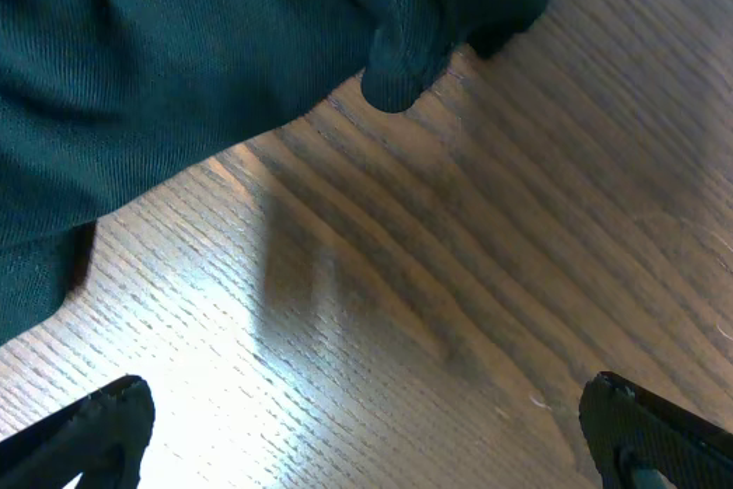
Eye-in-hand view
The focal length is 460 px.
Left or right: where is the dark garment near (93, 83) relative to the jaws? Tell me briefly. The lateral correction needed for the dark garment near (93, 83) is to the left.
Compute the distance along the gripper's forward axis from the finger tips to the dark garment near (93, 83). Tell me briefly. The approach depth from the fingertips to the dark garment near (93, 83) is about 2.3 in.
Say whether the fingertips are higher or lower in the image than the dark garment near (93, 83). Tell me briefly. In the image, the fingertips appear lower than the dark garment near (93, 83).
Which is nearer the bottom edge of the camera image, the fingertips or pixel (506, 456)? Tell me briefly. Pixel (506, 456) is closer to the bottom edge than the fingertips.
